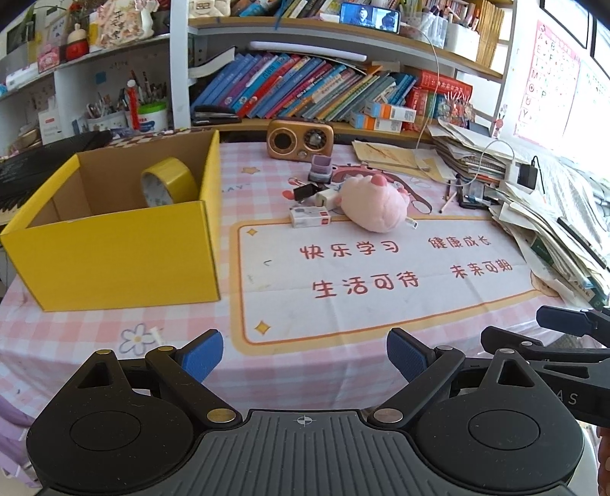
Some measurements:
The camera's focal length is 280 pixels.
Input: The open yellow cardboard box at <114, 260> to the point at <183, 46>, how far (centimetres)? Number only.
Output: 55.9
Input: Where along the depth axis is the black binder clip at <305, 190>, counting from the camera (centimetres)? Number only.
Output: 42.5
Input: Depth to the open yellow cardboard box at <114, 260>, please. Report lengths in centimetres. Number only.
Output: 21.4
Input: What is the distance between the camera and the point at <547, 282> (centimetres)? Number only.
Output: 34.2
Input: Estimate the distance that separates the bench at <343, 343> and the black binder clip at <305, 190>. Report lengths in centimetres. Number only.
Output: 25.3
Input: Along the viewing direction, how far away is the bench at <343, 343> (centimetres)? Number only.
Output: 25.9
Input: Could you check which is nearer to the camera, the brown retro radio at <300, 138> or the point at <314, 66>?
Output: brown retro radio at <300, 138>
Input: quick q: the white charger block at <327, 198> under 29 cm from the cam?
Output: No
